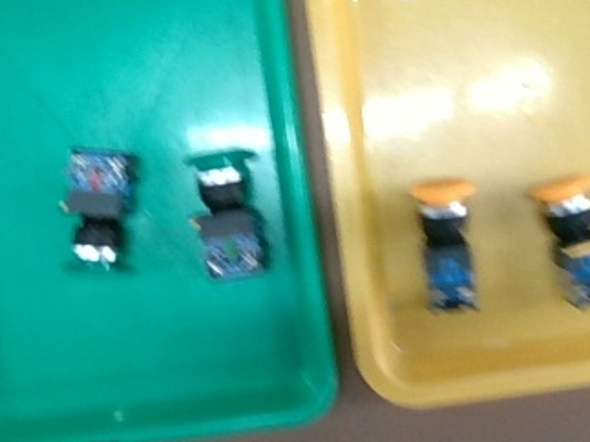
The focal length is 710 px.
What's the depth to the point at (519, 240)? about 44.6 centimeters
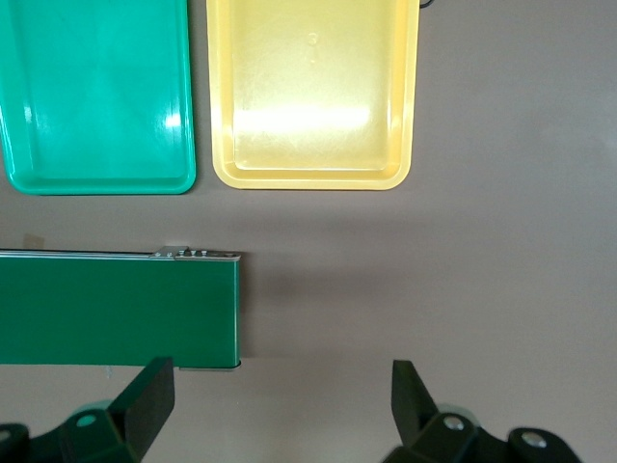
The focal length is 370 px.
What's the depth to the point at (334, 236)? about 54.1 centimeters
